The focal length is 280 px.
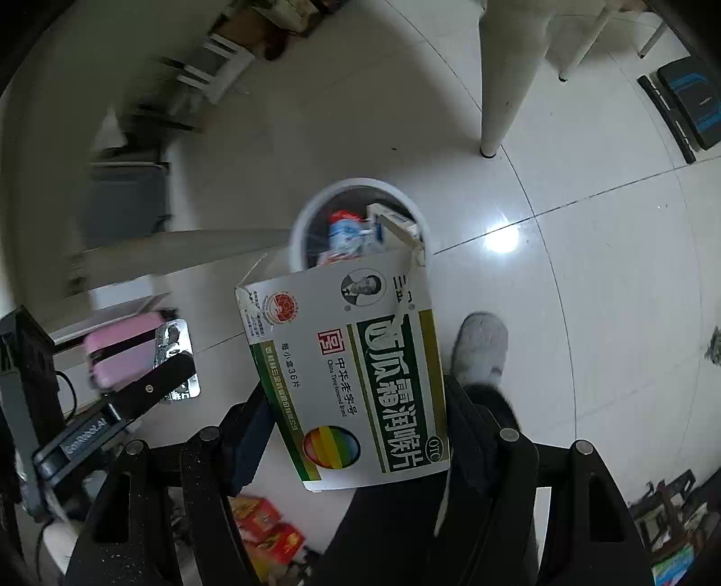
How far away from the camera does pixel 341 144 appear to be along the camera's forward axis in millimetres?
640

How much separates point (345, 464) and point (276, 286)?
76 mm

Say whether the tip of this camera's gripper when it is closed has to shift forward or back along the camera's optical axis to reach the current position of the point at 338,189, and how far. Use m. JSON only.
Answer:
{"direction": "forward", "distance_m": 0.304}

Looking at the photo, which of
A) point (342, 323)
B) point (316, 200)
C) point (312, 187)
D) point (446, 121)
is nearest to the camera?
point (342, 323)

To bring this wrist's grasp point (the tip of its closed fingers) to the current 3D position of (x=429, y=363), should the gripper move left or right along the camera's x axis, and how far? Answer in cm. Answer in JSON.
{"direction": "right", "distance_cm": 2.4}

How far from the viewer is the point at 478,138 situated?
1.692 feet

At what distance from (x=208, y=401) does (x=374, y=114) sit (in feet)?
4.309

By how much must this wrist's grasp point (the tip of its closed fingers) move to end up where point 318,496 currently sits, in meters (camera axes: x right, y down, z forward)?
(-0.168, 0.785, 0.857)

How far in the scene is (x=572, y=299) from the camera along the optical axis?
517 millimetres

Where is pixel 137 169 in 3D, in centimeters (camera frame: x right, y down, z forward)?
(-95.5, -59.1, 80.7)

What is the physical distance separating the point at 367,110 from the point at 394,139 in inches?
4.72

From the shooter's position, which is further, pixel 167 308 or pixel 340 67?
pixel 167 308

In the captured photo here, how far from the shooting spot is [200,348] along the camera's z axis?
105.2 centimetres

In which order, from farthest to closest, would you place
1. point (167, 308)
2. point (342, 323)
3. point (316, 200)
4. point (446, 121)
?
1. point (167, 308)
2. point (446, 121)
3. point (316, 200)
4. point (342, 323)

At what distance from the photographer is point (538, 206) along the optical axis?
0.504 metres

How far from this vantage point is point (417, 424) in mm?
95

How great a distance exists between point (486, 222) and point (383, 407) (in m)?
0.591

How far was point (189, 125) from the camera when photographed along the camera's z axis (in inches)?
30.06

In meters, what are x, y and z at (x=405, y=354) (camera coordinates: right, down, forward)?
(0.016, 0.016, 0.092)

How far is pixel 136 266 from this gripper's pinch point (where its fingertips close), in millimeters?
397

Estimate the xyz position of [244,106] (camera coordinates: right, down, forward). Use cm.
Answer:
(-39.4, -69.7, 72.3)

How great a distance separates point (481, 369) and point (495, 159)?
481mm

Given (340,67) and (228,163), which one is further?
(228,163)

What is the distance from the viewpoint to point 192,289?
3.269 feet

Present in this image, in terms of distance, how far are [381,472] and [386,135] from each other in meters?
0.700

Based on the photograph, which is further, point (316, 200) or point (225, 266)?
point (225, 266)

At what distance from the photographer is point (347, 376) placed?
0.306 ft
